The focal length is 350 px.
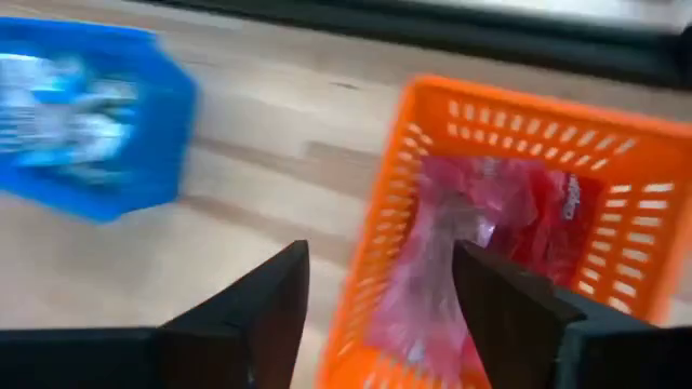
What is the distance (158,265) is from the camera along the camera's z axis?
26.1 cm

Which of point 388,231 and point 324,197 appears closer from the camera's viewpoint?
point 388,231

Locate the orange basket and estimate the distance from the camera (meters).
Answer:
[427, 120], 0.173 meters

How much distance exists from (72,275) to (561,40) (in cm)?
38.4

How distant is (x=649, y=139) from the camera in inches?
5.13

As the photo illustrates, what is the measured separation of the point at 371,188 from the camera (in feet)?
0.71

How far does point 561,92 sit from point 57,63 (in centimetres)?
32.8

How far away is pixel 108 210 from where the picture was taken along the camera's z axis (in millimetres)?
203

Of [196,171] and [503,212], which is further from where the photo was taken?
[196,171]

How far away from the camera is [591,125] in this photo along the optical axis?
137 millimetres

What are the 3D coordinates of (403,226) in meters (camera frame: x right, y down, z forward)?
(0.029, 0.018, 0.200)

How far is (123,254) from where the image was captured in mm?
272

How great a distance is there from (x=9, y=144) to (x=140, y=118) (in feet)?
0.46

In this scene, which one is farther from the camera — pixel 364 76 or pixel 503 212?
pixel 364 76

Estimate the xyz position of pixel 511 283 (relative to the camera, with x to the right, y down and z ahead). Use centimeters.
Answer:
(3.4, 1.9, 7.5)

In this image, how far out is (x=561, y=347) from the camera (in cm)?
5.9

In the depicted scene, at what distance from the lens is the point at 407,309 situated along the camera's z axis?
19.9 centimetres
